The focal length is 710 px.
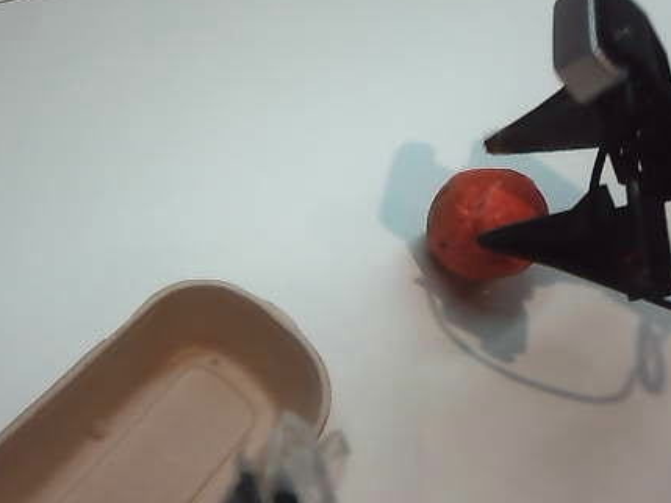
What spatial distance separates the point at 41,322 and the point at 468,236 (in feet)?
0.827

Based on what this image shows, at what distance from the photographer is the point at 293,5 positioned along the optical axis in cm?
56.6

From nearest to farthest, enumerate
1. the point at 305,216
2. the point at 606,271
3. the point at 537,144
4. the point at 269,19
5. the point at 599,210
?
the point at 599,210, the point at 606,271, the point at 537,144, the point at 305,216, the point at 269,19

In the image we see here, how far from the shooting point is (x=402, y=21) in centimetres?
58.5

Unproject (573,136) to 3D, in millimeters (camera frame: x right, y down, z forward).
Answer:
(142, -69, 425)

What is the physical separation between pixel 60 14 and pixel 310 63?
0.608 feet

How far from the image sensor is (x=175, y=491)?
374mm

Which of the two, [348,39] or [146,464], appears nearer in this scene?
[146,464]

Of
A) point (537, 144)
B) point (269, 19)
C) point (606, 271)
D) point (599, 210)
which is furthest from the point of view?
point (269, 19)

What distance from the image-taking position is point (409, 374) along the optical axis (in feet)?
1.434

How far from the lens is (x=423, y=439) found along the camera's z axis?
1.377ft

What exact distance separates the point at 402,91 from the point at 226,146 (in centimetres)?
15.1

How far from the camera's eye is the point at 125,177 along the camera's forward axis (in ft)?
1.504

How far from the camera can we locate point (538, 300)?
0.483 m

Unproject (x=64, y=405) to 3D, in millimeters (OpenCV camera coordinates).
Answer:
(-131, 75, 349)

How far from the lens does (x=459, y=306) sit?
0.467m

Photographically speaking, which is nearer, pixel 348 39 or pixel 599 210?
pixel 599 210

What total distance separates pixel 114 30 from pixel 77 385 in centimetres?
28.3

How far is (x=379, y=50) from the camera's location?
0.563 m

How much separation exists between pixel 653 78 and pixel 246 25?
314 millimetres

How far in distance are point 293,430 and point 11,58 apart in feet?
1.041

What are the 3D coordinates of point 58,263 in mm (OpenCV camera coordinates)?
(-164, 7, 421)

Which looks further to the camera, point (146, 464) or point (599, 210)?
point (146, 464)
